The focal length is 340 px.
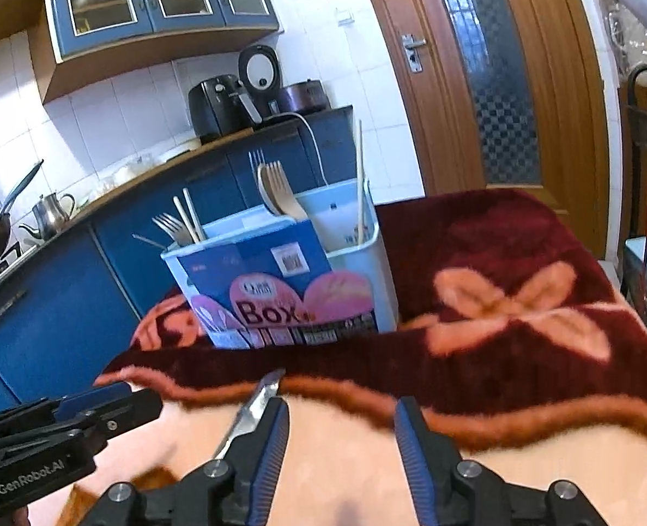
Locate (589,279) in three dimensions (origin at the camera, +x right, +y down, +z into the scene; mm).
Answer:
(242, 3, 235)

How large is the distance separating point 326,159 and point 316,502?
4.434ft

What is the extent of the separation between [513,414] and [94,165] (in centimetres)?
141.0

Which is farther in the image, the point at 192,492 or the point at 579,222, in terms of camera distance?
the point at 579,222

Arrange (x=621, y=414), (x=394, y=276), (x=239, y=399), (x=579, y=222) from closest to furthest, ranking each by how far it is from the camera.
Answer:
(x=621, y=414) → (x=239, y=399) → (x=394, y=276) → (x=579, y=222)

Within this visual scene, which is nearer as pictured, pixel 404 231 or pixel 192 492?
pixel 192 492

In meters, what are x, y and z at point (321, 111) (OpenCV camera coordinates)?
(-0.017, -0.702, 1.428)

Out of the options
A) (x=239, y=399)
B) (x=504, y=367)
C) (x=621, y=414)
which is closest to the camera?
(x=621, y=414)

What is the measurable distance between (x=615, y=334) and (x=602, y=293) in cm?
6.9

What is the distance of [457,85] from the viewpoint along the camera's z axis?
45.85 inches

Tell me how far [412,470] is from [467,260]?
267 millimetres

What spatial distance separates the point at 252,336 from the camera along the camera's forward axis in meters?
0.28

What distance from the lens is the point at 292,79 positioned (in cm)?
154.1

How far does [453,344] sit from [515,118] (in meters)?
1.30

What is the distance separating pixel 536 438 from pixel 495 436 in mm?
24

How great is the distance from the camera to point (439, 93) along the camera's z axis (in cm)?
121.9

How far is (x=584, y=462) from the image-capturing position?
0.353ft

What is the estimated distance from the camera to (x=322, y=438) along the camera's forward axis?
183 millimetres

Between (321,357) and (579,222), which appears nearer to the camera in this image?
(321,357)

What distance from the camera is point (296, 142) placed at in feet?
4.00

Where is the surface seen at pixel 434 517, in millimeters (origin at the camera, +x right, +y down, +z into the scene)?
(26, 58, 58)

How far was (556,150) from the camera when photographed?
1.07m

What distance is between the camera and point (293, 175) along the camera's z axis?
1.21 metres
